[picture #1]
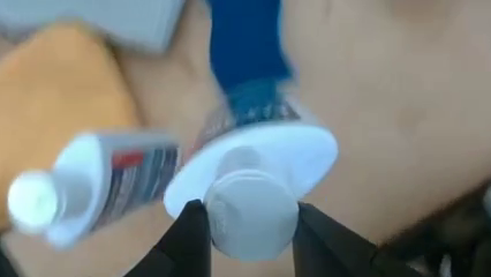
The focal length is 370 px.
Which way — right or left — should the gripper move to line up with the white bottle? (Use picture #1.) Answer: left
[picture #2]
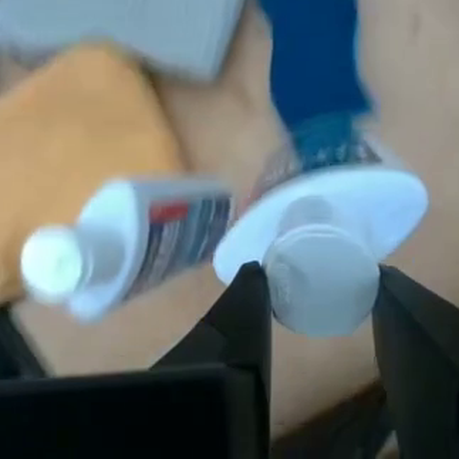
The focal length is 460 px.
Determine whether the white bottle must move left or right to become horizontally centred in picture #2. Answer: right
